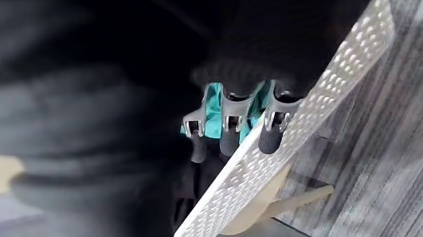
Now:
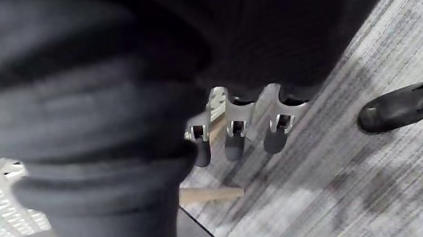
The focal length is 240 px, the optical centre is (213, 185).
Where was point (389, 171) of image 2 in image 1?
out of view
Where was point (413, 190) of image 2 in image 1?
out of view
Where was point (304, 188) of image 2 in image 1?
[402, 167]
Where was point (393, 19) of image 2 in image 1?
out of view
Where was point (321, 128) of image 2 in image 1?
[402, 102]
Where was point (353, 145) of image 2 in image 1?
out of view
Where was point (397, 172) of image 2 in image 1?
out of view
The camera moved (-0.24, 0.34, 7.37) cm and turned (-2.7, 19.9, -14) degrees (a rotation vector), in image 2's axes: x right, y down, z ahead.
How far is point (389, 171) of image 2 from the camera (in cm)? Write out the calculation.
Match in image 1: out of view, so can't triangulate
Depth ~ 49.5 cm
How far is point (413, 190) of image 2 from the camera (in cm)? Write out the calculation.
Match in image 1: out of view, so can't triangulate
Depth ~ 48.0 cm
